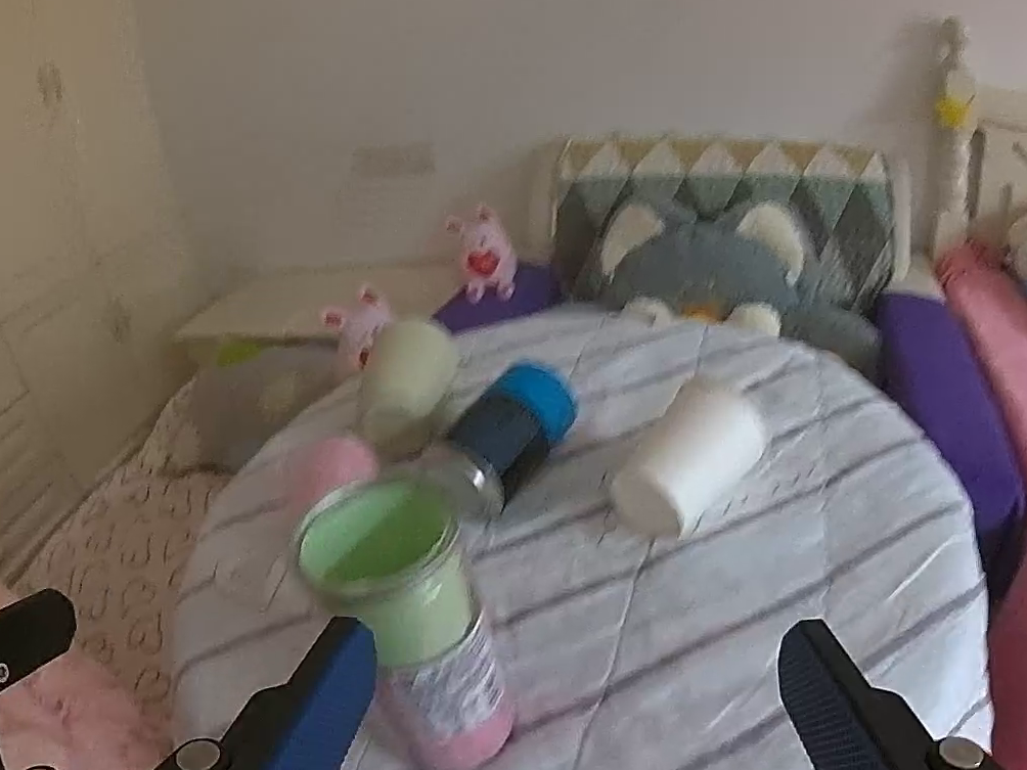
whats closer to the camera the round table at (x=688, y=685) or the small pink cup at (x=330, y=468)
The round table is closer.
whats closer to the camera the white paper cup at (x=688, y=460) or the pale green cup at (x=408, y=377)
The white paper cup is closer.
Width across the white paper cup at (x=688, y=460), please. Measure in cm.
6.4 cm wide.
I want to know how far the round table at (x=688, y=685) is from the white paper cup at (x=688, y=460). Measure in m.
0.131 m
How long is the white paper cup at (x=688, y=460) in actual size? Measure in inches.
4.2 in, roughly.
